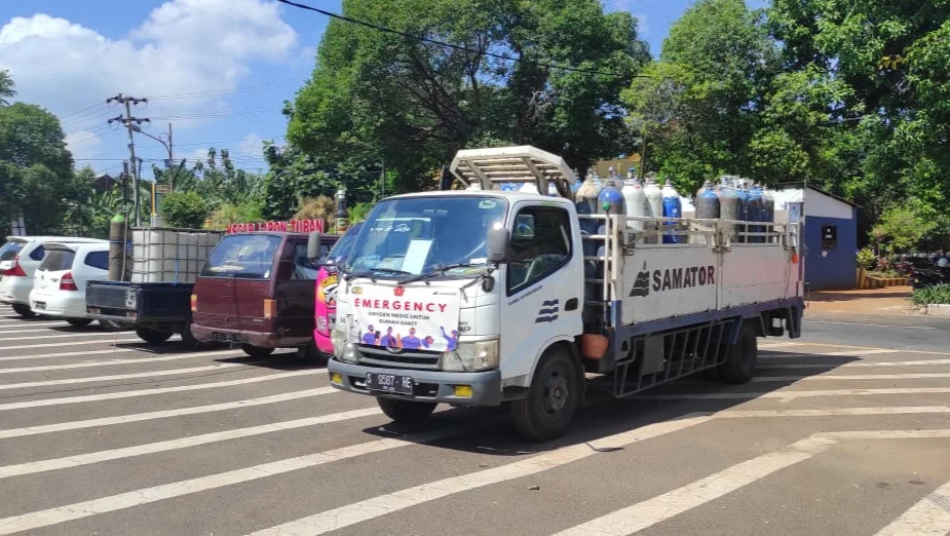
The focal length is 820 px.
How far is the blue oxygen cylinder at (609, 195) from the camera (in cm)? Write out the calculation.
Opposite edges: (610, 179), (610, 214)
Actual size ≈ 33.9 cm
Apparent size = 214 − 179 = 35 px
Depth = focal length × actual size ÷ apparent size = 820 × 33.9 ÷ 35 = 794.2 cm
